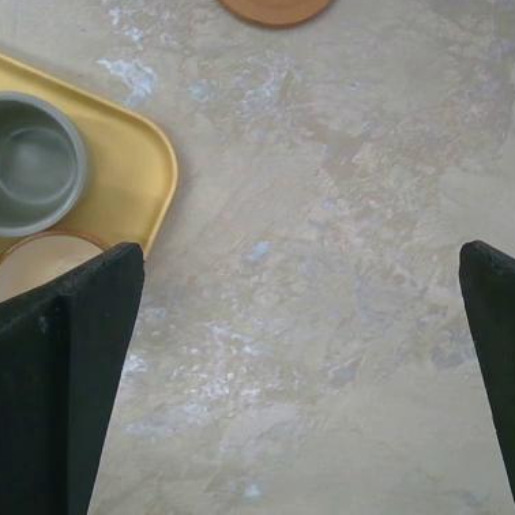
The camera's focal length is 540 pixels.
Query: Suppose I mirror this picture across its vertical axis. Would the small grey mug near column 6, row 164 then appear on the right or left?
Result: Right
Query: If the small grey mug near column 6, row 164 were reflected across the gripper in the camera view, which side of the gripper would it end up on, right or left?
Result: Right
